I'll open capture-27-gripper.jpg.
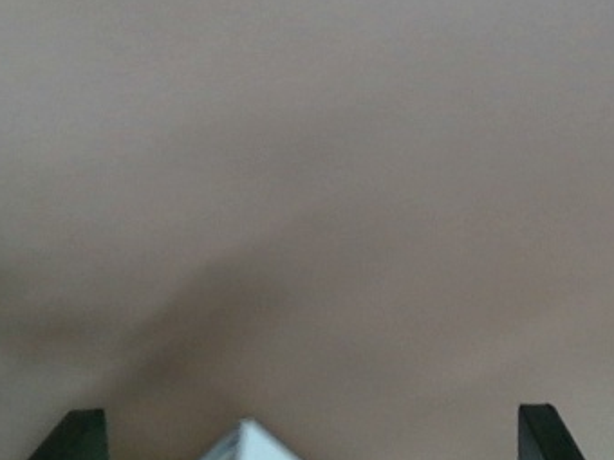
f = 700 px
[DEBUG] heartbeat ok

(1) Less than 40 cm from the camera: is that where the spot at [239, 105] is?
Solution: nope
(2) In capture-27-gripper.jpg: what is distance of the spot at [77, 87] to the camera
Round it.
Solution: 52 cm
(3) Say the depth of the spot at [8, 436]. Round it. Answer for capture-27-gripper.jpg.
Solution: 63 cm
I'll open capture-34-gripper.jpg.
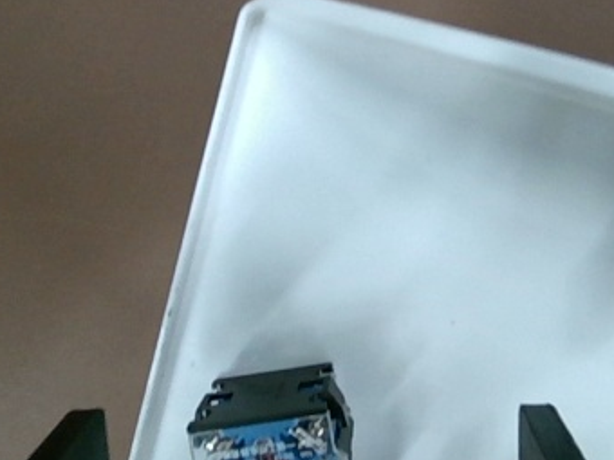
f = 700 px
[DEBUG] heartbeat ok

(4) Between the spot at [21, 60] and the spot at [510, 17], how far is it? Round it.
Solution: 27 cm
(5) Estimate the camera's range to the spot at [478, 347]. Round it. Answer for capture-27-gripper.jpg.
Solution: 59 cm
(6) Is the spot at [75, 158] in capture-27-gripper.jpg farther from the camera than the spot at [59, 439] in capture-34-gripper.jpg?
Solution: yep
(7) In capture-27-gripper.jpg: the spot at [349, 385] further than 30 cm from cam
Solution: yep
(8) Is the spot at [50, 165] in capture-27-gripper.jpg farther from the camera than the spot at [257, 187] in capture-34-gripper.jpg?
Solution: yep
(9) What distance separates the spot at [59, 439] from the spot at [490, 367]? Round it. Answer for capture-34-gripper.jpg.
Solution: 11 cm
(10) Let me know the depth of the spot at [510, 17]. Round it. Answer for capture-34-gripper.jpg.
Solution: 36 cm
